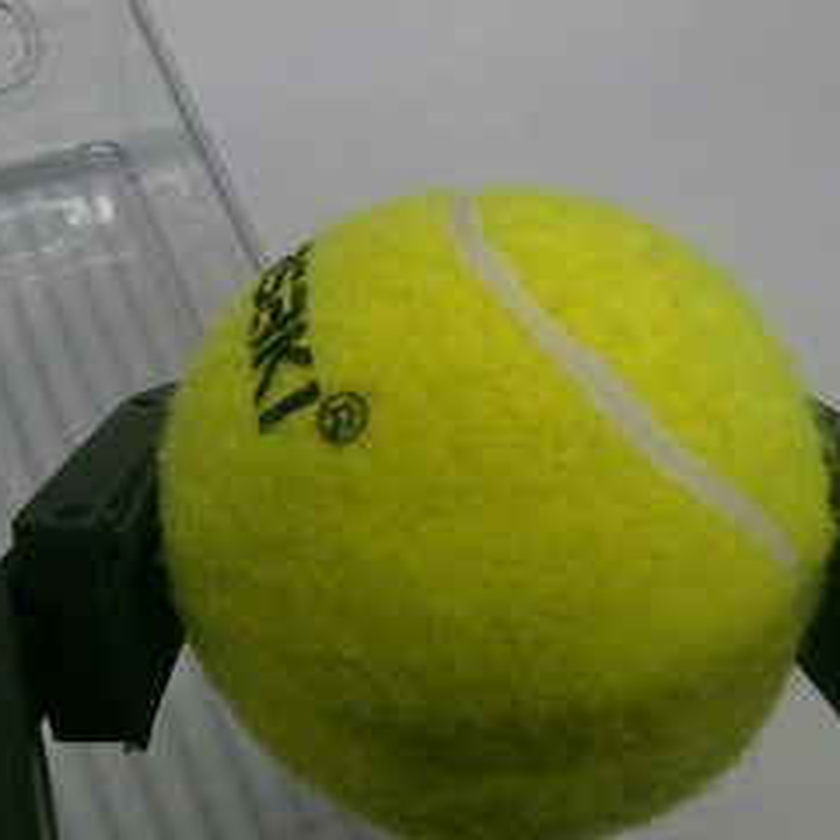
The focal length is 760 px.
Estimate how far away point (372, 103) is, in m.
0.276
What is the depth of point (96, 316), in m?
0.226
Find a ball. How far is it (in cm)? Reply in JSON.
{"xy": [495, 467], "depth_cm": 4.6}
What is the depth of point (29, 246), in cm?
22.9
